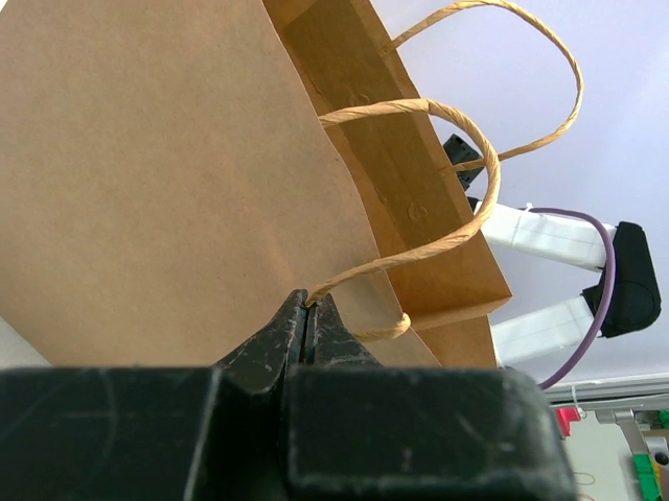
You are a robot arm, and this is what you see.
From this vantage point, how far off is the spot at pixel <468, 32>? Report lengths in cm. Depth: 68.7 cm.
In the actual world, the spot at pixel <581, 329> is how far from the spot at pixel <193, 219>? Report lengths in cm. Around 50.1 cm, point to point.
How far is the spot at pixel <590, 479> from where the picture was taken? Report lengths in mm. It's roughly 2303 mm from the lens.
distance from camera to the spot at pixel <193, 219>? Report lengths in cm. Around 16.6 cm.
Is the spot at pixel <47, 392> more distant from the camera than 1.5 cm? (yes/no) Yes
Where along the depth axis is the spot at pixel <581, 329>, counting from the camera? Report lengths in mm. About 494 mm from the camera.
